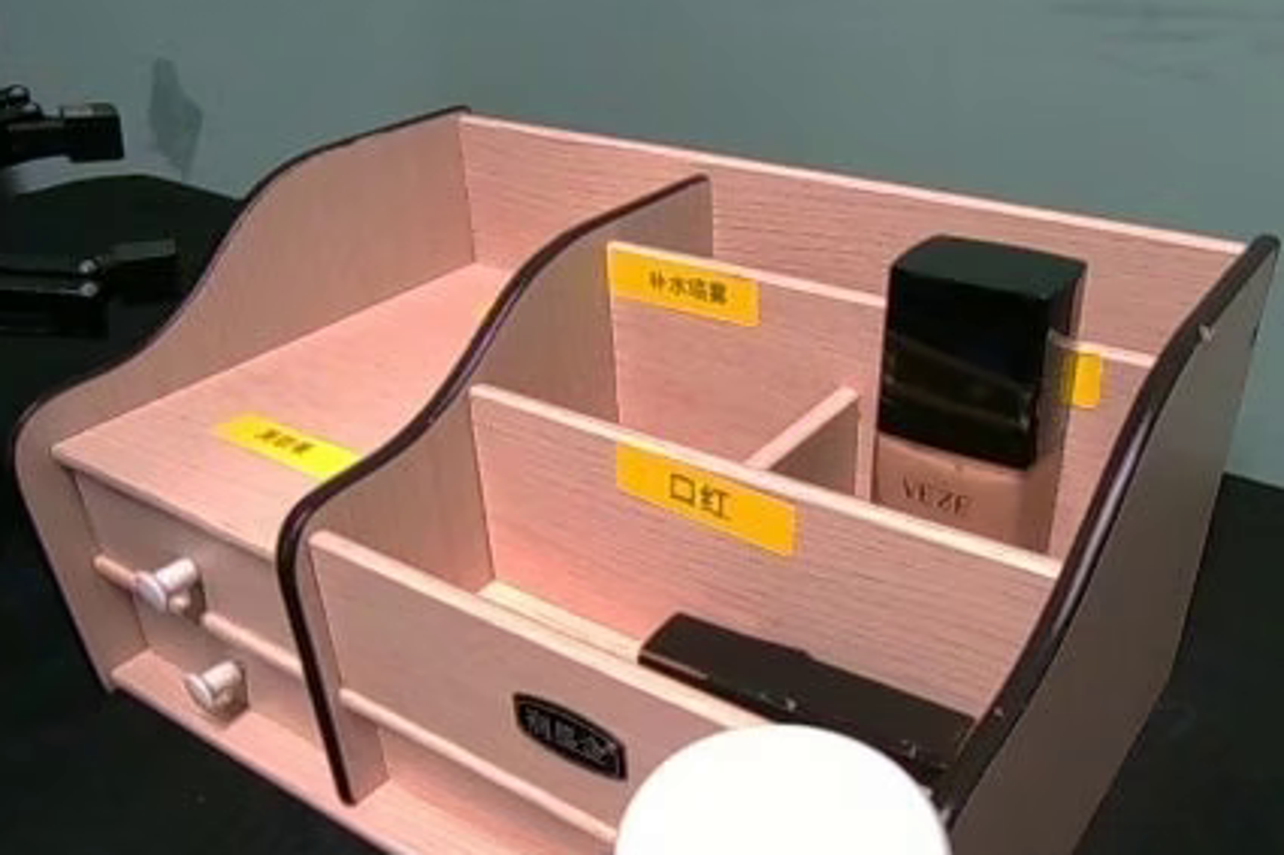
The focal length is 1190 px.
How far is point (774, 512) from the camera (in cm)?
26.2
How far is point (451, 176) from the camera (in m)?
0.42
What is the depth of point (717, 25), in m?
0.53
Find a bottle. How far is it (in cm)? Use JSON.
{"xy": [986, 312], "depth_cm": 24.5}
